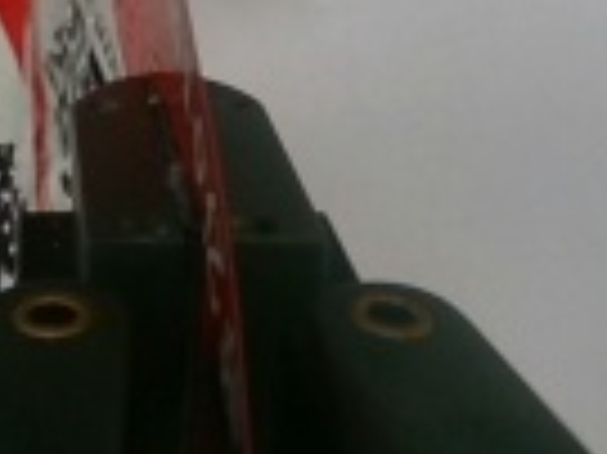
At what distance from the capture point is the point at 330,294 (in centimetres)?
7.8

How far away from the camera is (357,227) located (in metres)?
0.273

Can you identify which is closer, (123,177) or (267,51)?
(123,177)

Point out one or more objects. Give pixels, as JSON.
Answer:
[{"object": "packet", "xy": [74, 15]}]

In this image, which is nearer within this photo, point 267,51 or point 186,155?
point 186,155

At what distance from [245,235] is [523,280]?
19.4 centimetres

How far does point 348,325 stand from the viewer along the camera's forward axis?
75 mm

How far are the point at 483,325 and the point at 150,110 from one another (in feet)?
0.563

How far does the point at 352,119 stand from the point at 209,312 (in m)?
0.206

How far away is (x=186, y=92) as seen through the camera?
0.309 feet

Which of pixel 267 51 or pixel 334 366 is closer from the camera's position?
pixel 334 366

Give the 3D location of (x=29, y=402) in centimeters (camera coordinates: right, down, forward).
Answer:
(-1.8, 1.1, 6.3)

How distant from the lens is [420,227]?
272 mm

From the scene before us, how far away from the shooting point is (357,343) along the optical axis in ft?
0.239

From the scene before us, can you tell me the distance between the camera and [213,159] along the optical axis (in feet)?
0.295

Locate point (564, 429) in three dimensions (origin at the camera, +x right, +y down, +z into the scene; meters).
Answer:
(0.015, 0.012, 0.067)

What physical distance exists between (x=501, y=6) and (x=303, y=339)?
0.234m

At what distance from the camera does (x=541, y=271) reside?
0.266 m
